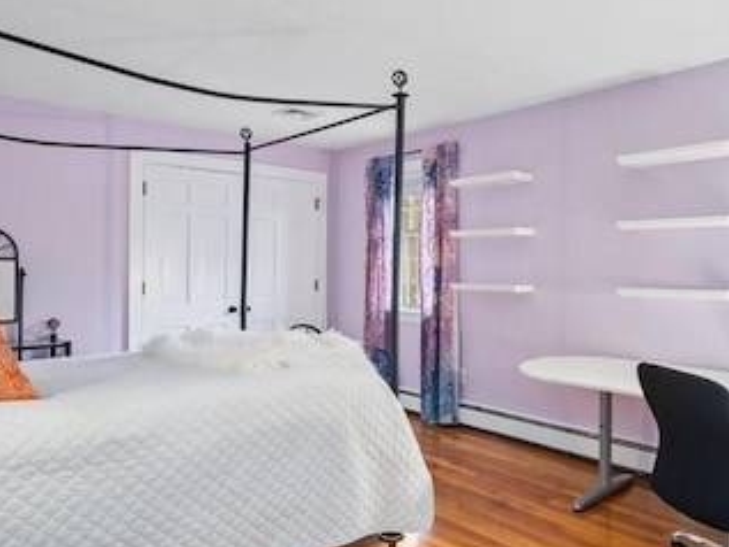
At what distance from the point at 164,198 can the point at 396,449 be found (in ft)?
10.4

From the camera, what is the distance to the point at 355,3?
2745 millimetres

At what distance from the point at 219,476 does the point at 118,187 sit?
10.6ft

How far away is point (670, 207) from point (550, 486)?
176cm

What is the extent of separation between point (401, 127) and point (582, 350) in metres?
2.04

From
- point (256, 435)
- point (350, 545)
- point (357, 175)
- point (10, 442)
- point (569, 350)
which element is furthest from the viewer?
point (357, 175)

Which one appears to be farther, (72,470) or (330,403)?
(330,403)

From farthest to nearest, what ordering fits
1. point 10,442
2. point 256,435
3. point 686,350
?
point 686,350 > point 256,435 > point 10,442

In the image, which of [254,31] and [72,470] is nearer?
[72,470]

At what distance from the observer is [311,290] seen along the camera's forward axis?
5.96m

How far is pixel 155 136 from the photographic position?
504cm

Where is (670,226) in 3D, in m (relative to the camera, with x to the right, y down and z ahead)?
(1.73, -0.27, 3.30)

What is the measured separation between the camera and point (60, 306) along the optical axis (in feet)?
15.1

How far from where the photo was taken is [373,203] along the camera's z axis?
540 centimetres

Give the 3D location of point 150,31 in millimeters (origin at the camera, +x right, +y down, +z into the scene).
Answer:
(-1015, -1179, 3190)

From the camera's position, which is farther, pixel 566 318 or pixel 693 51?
pixel 566 318

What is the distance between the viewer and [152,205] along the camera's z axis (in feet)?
16.4

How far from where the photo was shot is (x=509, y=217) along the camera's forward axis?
14.6ft

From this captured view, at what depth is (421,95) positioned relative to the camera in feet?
13.4

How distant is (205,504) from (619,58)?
295 cm

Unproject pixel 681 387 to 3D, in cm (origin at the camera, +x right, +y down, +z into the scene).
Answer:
(118, 42, 216)

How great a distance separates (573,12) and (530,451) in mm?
2740

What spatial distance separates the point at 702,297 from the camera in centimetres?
316
